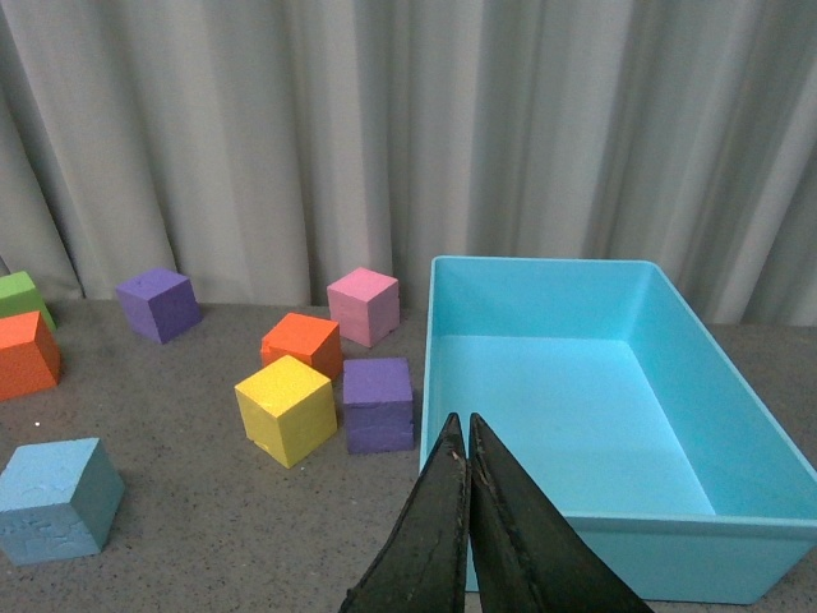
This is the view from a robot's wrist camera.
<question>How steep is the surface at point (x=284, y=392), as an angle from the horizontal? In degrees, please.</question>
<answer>1 deg</answer>
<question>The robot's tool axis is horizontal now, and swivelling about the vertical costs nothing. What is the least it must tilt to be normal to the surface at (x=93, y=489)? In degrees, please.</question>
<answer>1 deg</answer>
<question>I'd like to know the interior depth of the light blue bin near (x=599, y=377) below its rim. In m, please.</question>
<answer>0.098 metres</answer>
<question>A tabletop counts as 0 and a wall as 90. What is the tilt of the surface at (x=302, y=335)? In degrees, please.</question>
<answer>1 deg</answer>
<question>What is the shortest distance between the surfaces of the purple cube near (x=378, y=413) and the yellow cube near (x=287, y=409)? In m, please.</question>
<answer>0.010 metres</answer>
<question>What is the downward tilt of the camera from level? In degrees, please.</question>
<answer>30 deg</answer>
